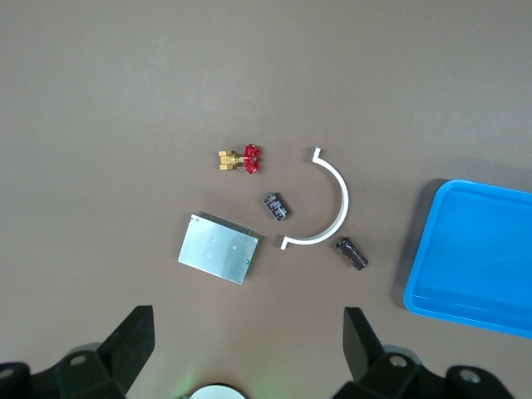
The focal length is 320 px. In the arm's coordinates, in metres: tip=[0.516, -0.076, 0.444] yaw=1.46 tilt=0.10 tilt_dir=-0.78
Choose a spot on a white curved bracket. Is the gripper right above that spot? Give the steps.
White curved bracket: pixel (345, 200)
Where the gripper would land: (278, 197)
Offset right in the image ≈ 0.120 m
Offset up in the image ≈ -0.006 m
Image right, in the arm's axes = (cos(yaw), sin(yaw)) = (cos(1.46), sin(1.46)) = (0.111, 0.994)
Image up, in the arm's axes = (-sin(yaw), cos(yaw)) = (-0.994, 0.111)
Move = offset right × image right + offset up × image up = 0.120 × (0.111, 0.994) + (-0.006) × (-0.994, 0.111) = (0.019, 0.119) m
New position = tip + move = (0.516, -0.076) + (0.019, 0.119) = (0.535, 0.043) m
Distance to move = √(0.019² + 0.119²) = 0.121 m
Lined up (within 0.02 m)? 0.121 ≥ 0.02, so no
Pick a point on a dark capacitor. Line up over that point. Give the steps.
Dark capacitor: pixel (277, 208)
Where the gripper would land: (278, 197)
Offset right in the image ≈ -0.002 m
Offset up in the image ≈ -0.018 m
Image right, in the arm's axes = (cos(yaw), sin(yaw)) = (cos(1.46), sin(1.46)) = (0.111, 0.994)
Image up, in the arm's axes = (-sin(yaw), cos(yaw)) = (-0.994, 0.111)
Move = offset right × image right + offset up × image up = -0.002 × (0.111, 0.994) + (-0.018) × (-0.994, 0.111) = (0.018, -0.004) m
New position = tip + move = (0.516, -0.076) + (0.018, -0.004) = (0.534, -0.080) m
Distance to move = √(0.018² + (-0.004)²) = 0.018 m
Lined up to begin with (within 0.02 m)? 0.018 < 0.02, so yes
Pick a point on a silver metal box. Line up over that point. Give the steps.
Silver metal box: pixel (218, 249)
Where the gripper would land: (278, 197)
Offset right in the image ≈ -0.112 m
Offset up in the image ≈ -0.095 m
Image right, in the arm's axes = (cos(yaw), sin(yaw)) = (cos(1.46), sin(1.46)) = (0.111, 0.994)
Image up, in the arm's axes = (-sin(yaw), cos(yaw)) = (-0.994, 0.111)
Move = offset right × image right + offset up × image up = -0.112 × (0.111, 0.994) + (-0.095) × (-0.994, 0.111) = (0.082, -0.122) m
New position = tip + move = (0.516, -0.076) + (0.082, -0.122) = (0.598, -0.198) m
Distance to move = √(0.082² + (-0.122)²) = 0.147 m
Lined up to begin with (within 0.02 m)? 0.147 ≥ 0.02, so no
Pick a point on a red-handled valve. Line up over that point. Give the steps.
Red-handled valve: pixel (242, 160)
Where the gripper would land: (278, 197)
Offset right in the image ≈ -0.064 m
Offset up in the image ≈ 0.068 m
Image right, in the arm's axes = (cos(yaw), sin(yaw)) = (cos(1.46), sin(1.46)) = (0.111, 0.994)
Image up, in the arm's axes = (-sin(yaw), cos(yaw)) = (-0.994, 0.111)
Move = offset right × image right + offset up × image up = -0.064 × (0.111, 0.994) + 0.068 × (-0.994, 0.111) = (-0.075, -0.056) m
New position = tip + move = (0.516, -0.076) + (-0.075, -0.056) = (0.441, -0.132) m
Distance to move = √((-0.075)² + (-0.056)²) = 0.094 m
Lined up to begin with (within 0.02 m)? 0.094 ≥ 0.02, so no
